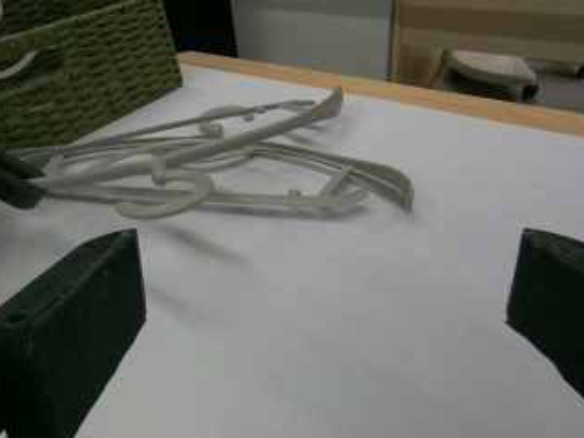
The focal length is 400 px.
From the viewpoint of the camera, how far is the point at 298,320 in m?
0.25

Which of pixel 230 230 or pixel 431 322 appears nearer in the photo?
pixel 431 322

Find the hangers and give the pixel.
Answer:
(269, 172)

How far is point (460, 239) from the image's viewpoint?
0.28m

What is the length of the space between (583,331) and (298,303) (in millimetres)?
191

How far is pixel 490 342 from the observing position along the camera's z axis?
22.3 centimetres

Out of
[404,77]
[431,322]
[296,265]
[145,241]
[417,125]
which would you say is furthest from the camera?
[404,77]

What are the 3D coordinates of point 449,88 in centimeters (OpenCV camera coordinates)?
(71.9, -59.5, 180.4)

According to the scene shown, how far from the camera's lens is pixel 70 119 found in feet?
1.47

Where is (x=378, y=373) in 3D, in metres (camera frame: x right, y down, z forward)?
(0.047, 0.084, 0.215)

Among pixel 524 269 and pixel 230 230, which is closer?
pixel 524 269

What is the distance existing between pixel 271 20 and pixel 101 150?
1.39 metres

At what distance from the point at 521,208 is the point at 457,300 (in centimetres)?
11.0

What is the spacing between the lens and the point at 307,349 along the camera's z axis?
0.23m

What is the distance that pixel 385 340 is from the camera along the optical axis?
0.23m

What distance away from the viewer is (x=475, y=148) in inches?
14.65

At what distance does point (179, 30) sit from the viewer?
1449 millimetres

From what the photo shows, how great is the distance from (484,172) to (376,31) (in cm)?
126.3
